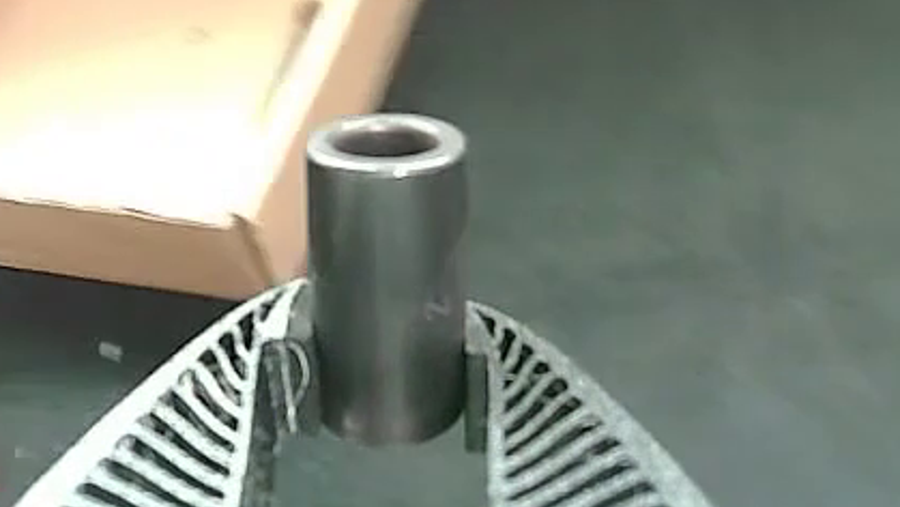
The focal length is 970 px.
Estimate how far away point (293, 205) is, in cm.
24.5
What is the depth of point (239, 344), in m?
0.120
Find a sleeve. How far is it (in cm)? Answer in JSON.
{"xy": [392, 226], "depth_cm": 11.2}
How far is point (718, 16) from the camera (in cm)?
29.8
